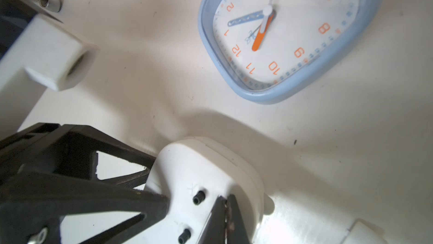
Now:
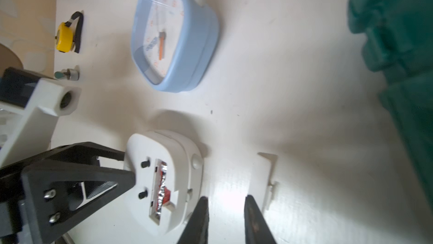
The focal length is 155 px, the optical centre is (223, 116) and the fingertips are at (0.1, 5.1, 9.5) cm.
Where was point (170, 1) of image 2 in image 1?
out of view
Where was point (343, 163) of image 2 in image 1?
out of view
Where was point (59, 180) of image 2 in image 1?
[59, 215]
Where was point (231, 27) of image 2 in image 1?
[365, 39]
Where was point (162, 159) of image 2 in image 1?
[225, 196]
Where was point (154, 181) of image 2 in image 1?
[206, 222]
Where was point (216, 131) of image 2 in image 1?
[297, 169]
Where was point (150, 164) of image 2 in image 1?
[205, 199]
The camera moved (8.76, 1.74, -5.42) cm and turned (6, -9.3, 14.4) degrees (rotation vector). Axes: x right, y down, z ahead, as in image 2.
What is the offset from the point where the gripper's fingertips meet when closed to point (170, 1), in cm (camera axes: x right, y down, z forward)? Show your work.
In image 1: out of view, so can't triangulate
Depth ≈ 14.3 cm
Right of the camera ≈ -4.9 cm
Down from the camera ≈ -9.9 cm
Offset = (right, down, depth) − fingertips = (-4.9, -9.9, 14.3) − (0.1, 5.1, 9.5) = (-5.0, -15.0, 4.8) cm
Between the fingers? no
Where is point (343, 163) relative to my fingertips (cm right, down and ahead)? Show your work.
In image 1: out of view, so can't triangulate
Depth ≈ 10.5 cm
Right of the camera ≈ 8.1 cm
Down from the camera ≈ 2.9 cm
Offset = (right, down, depth) − fingertips = (8.1, 2.9, 10.5) − (0.1, 5.1, 9.5) = (8.0, -2.2, 1.0) cm
Between the fingers? no
